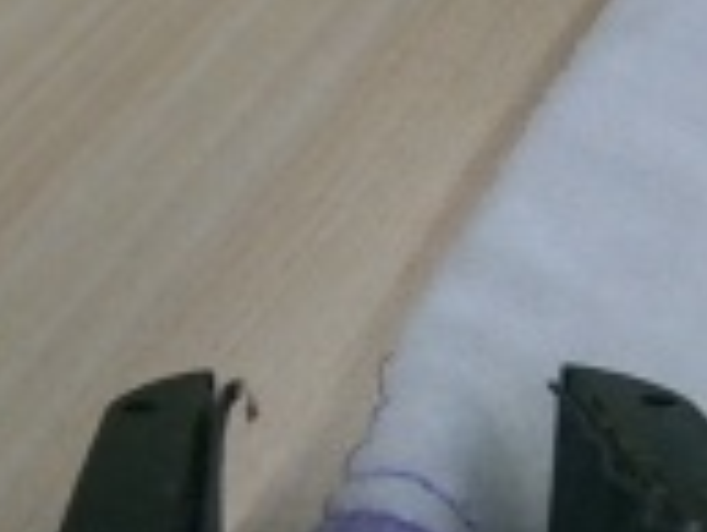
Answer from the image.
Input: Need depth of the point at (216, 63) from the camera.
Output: 146 mm
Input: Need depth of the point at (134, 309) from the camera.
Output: 128 mm
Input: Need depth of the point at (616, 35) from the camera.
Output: 141 mm
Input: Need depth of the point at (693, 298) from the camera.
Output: 105 mm
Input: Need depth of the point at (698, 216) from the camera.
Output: 110 mm
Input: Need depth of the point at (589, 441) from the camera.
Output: 85 mm
